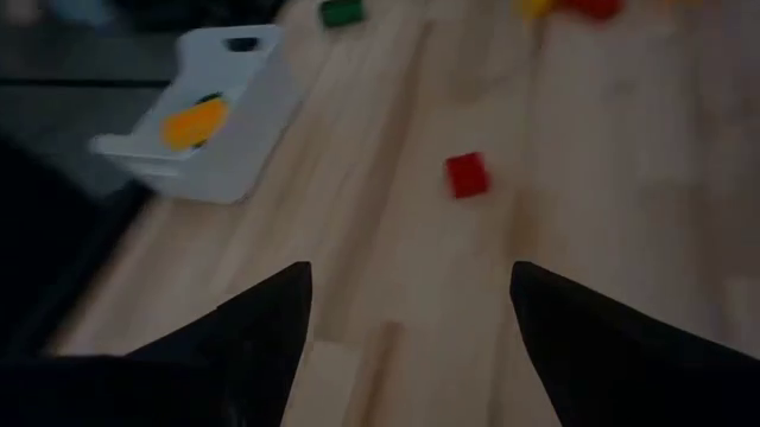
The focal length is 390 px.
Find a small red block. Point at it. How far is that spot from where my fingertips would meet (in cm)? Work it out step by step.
Where the fingertips would meet: at (418, 283), depth ~ 11.0 cm
Small red block: at (468, 177), depth ~ 32.8 cm
Ahead = object depth - fingertip depth = 32.8 - 11.0 = 21.8 cm
Right of the fingertips ~ 6.3 cm
Down from the fingertips ~ -5.3 cm
Total distance = sqrt(ahead**2 + right**2 + down**2) = sqrt(21.8**2 + 6.3**2 + (-5.3)**2) = 23.3 cm
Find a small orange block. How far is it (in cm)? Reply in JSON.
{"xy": [191, 126], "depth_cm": 39.2}
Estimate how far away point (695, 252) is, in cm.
27.2
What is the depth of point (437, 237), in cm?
32.5
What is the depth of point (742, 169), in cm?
29.9
